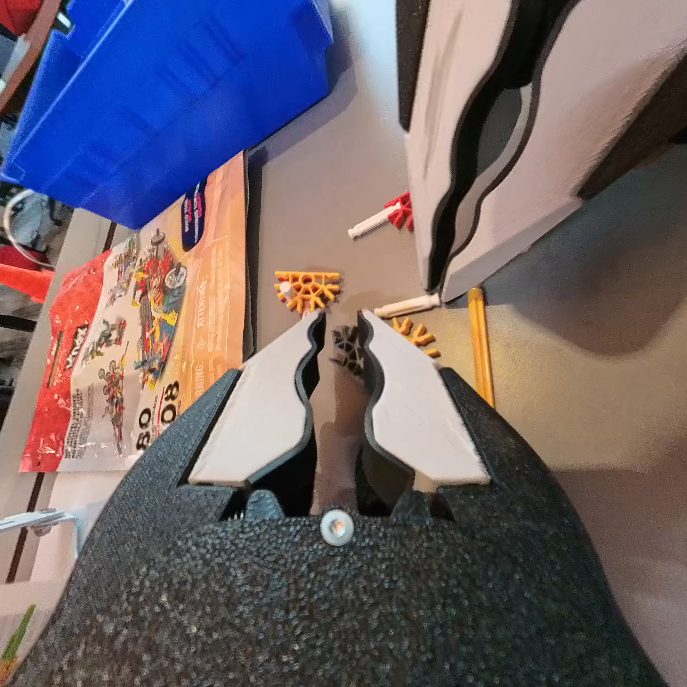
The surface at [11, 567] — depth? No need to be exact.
Approximately 11 inches.
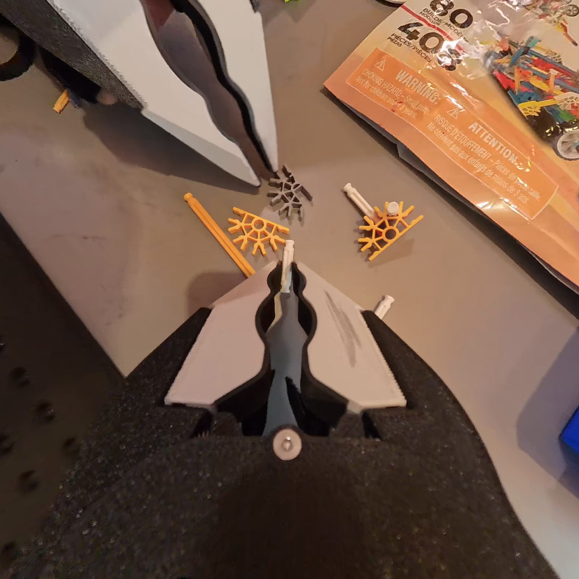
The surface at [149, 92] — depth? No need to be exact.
Approximately 4 inches.
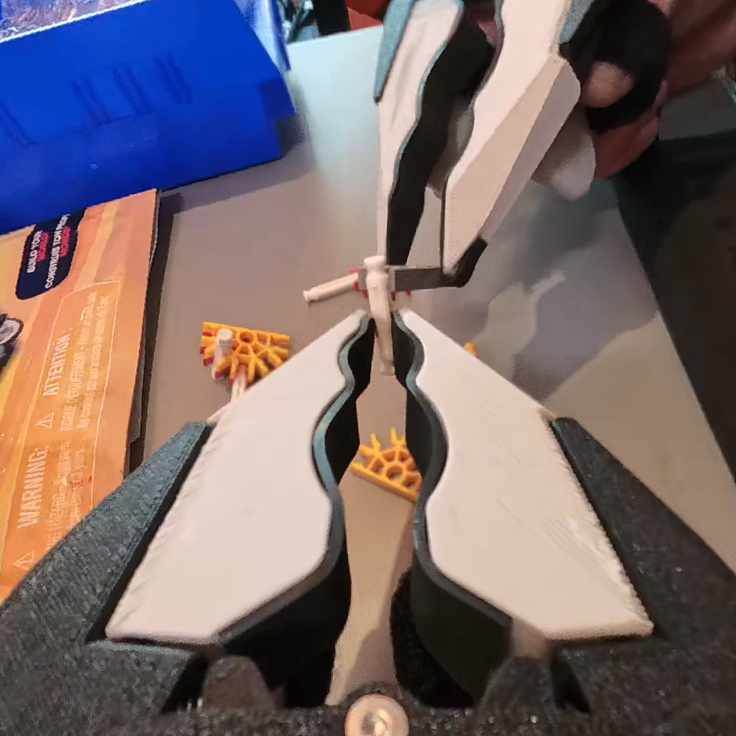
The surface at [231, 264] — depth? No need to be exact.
Approximately 12 inches.
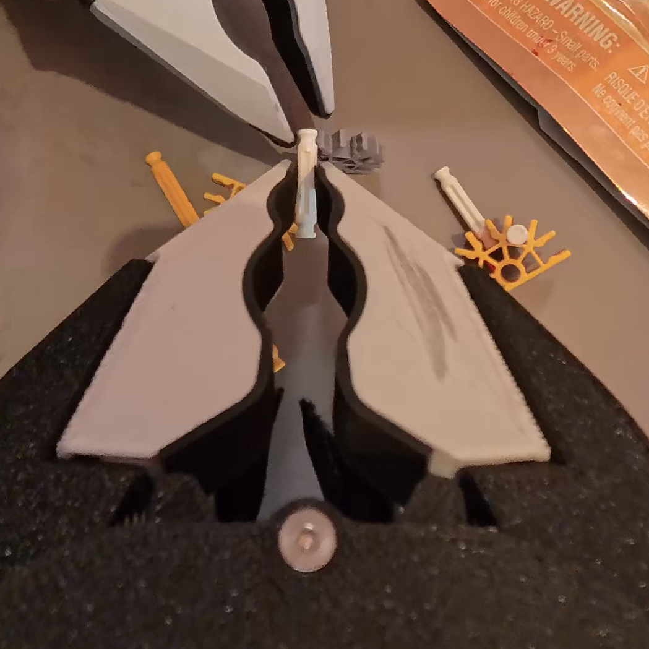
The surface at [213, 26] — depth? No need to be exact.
Approximately 4 inches.
